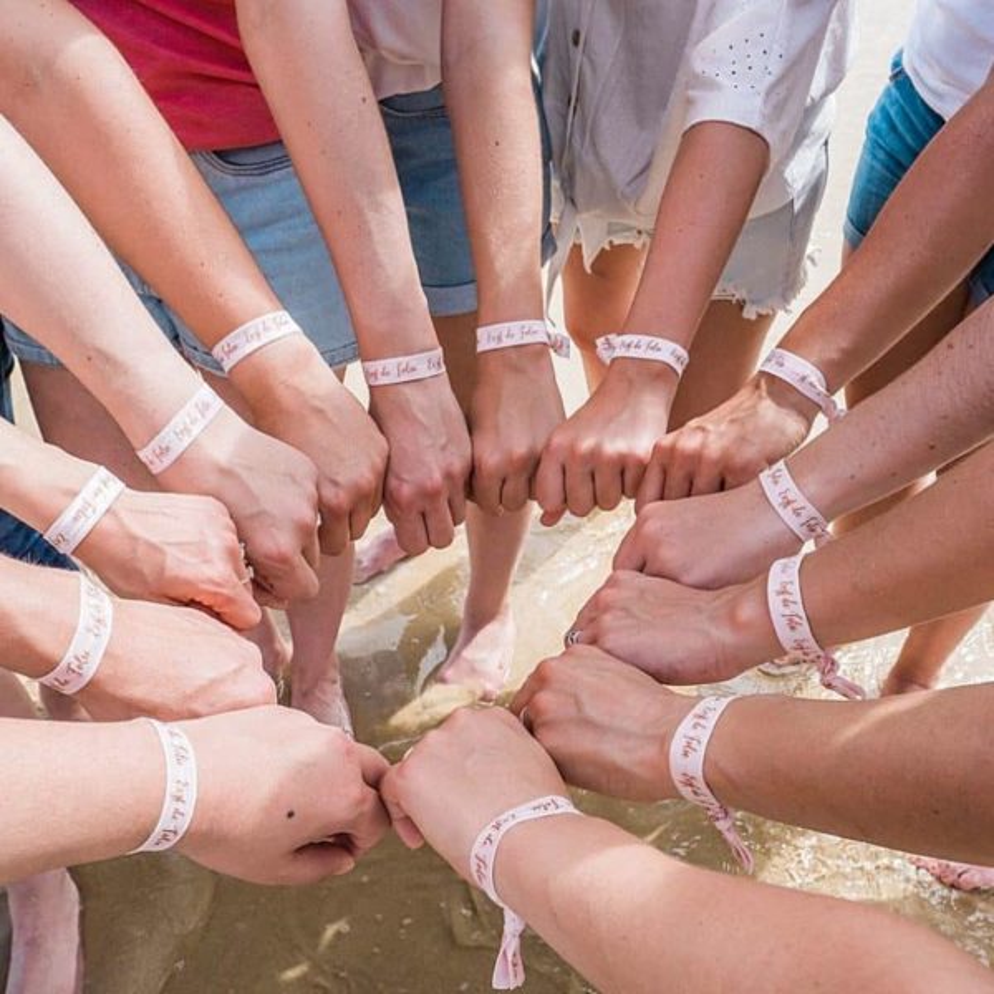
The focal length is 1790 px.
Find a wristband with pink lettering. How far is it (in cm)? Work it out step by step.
Position in the image: (486, 882)
Edges: (496, 989), (519, 805)
Apparent span = √((519 - 496)² + (989 - 805)²) = 185 px
True span ≈ 10.5 cm
Distance = focal length · true span / apparent span = 1790 · 10.5 / 185 = 101.6 cm
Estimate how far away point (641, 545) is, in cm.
114.1
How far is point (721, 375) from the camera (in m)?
1.382
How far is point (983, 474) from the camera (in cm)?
100.9
